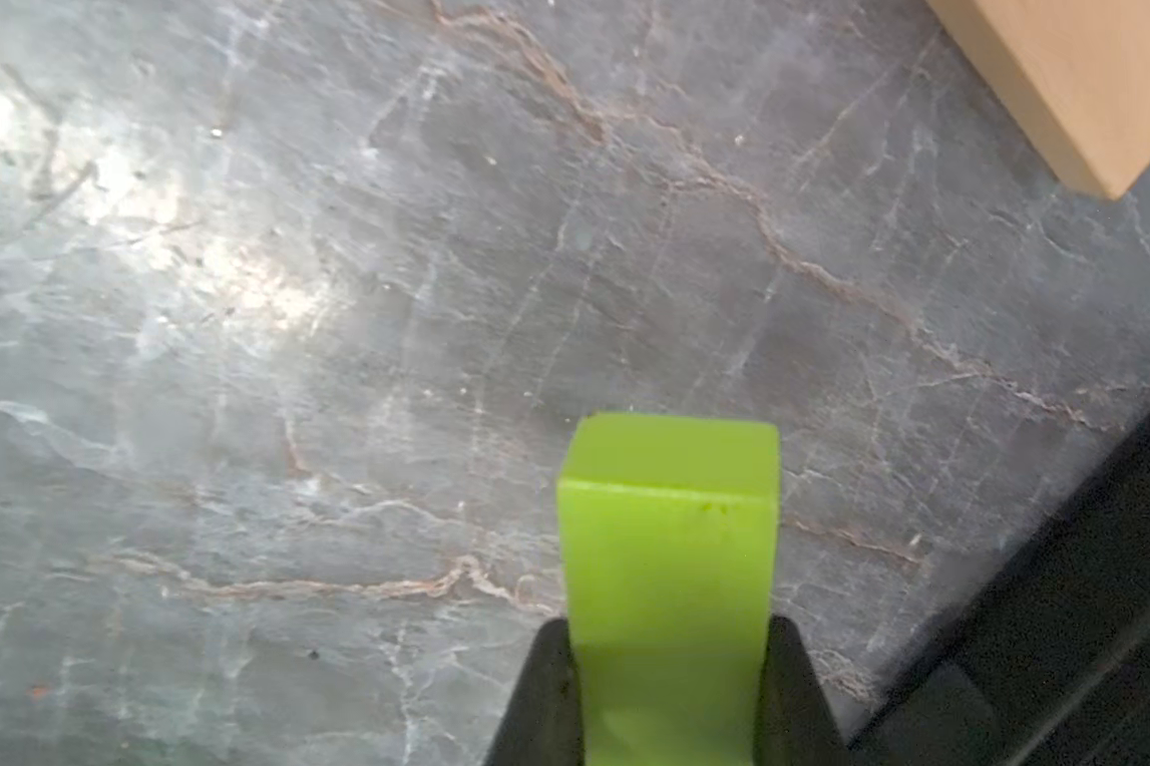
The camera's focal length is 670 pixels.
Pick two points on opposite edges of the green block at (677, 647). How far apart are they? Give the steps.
Physical size ≈ 2.4 cm
Opposite edges: (571, 640), (764, 654)
Size in pixels = √((764 - 571)² + (654 - 640)²) = 194 px
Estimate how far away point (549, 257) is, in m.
0.127
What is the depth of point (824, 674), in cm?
18.0
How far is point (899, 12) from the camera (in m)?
0.131
